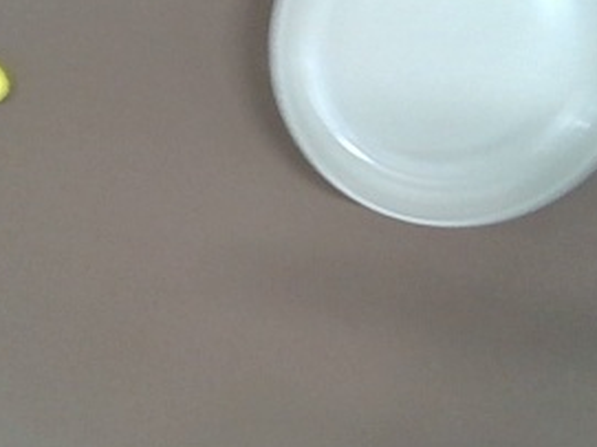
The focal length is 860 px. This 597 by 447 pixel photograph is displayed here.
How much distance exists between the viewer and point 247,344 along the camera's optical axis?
1.753ft

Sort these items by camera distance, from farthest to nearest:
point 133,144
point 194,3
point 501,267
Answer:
point 501,267 → point 133,144 → point 194,3

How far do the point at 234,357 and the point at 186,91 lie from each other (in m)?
0.172

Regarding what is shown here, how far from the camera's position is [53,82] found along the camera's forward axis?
0.466 meters

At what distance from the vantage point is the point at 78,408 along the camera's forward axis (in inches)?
21.60

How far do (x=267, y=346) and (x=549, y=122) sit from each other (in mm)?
215

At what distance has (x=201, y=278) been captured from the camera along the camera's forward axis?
0.516m

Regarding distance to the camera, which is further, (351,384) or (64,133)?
(351,384)

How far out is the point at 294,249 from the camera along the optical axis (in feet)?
1.676

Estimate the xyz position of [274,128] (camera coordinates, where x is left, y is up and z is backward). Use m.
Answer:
(0.014, 0.054, -0.482)

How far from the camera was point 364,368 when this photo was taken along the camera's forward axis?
1.781 feet

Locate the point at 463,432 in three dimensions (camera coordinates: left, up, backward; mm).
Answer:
(-106, -134, -563)

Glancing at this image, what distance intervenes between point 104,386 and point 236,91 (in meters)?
0.210

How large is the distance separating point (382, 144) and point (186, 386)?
0.200 metres

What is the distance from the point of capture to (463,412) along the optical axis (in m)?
0.558

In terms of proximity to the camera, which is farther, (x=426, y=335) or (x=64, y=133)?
(x=426, y=335)

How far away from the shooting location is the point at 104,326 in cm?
52.7

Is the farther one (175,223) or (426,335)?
(426,335)

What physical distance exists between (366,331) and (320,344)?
3.0cm

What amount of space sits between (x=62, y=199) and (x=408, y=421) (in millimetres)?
260

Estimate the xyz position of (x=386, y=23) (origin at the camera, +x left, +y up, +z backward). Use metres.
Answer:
(-0.047, 0.108, -0.456)

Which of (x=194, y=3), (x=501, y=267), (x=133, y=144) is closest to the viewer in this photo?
(x=194, y=3)

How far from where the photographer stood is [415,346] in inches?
21.19
